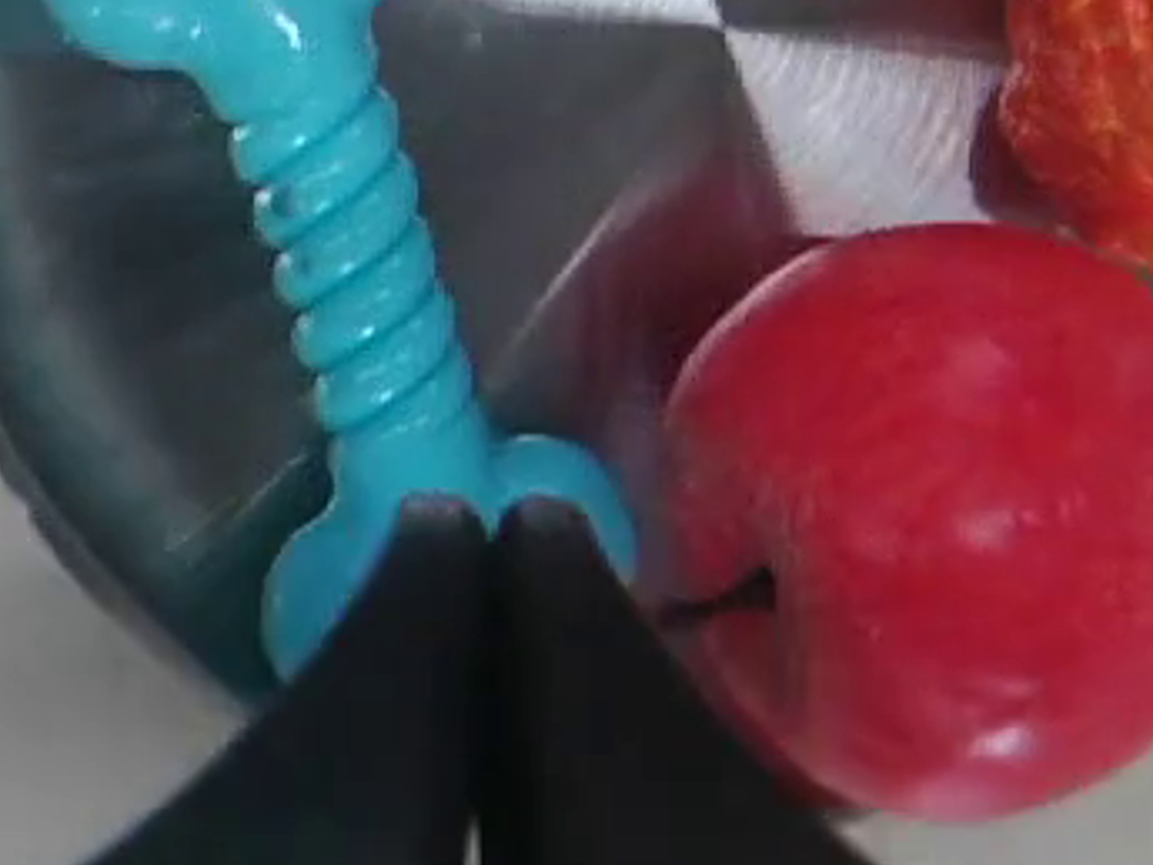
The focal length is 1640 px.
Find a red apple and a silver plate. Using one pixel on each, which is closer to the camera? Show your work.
Red apple: pixel (970, 449), depth ≈ 21.1 cm
Silver plate: pixel (740, 65), depth ≈ 27.0 cm
Compare the depths: 21.1 < 27.0
Closer to the camera: red apple
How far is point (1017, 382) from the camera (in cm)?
21.7
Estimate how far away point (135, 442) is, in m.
0.252
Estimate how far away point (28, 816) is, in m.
0.262
